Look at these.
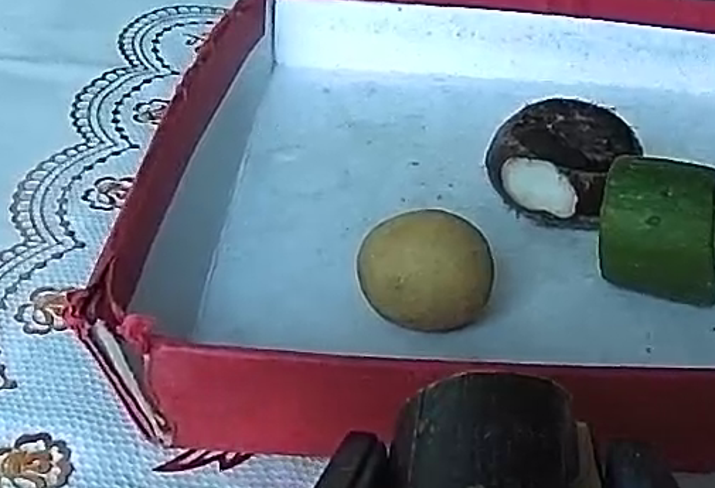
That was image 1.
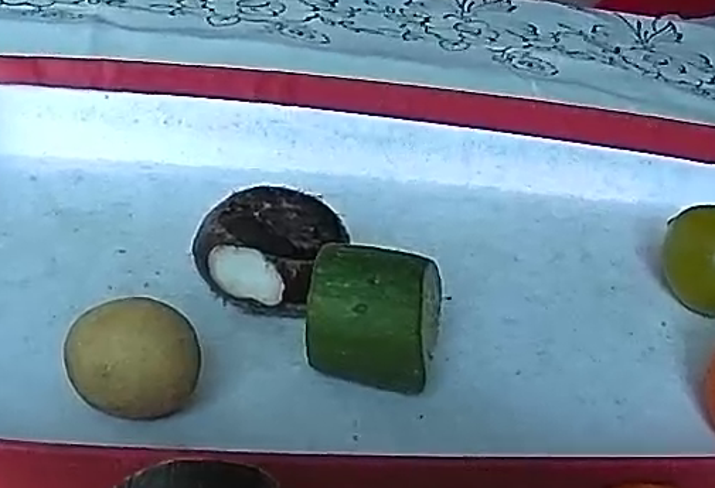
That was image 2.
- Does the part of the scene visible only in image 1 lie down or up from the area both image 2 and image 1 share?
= down
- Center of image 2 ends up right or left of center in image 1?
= right
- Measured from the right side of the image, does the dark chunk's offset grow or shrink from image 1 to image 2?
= grow
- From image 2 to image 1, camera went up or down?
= down
